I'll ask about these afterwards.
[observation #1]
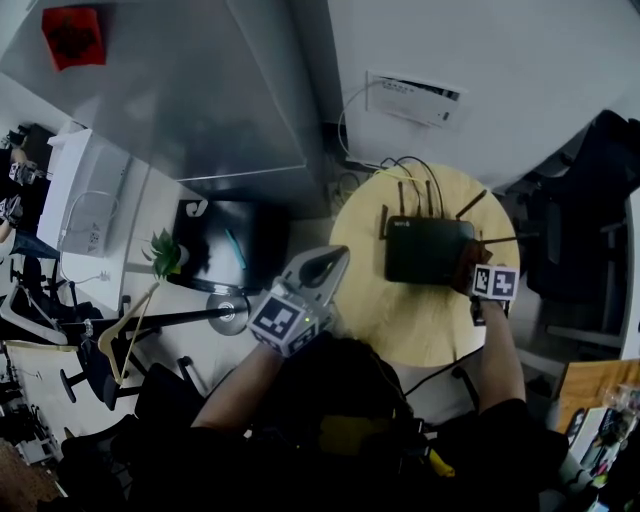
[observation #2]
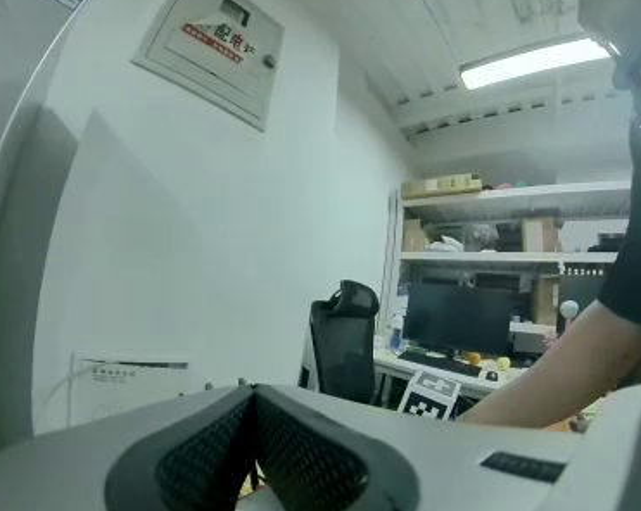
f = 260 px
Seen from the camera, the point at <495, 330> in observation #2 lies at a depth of 1387 mm.
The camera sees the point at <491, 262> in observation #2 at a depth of 1845 mm.
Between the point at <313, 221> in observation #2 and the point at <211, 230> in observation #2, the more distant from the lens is the point at <313, 221> in observation #2.
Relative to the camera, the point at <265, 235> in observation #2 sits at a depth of 867 mm.
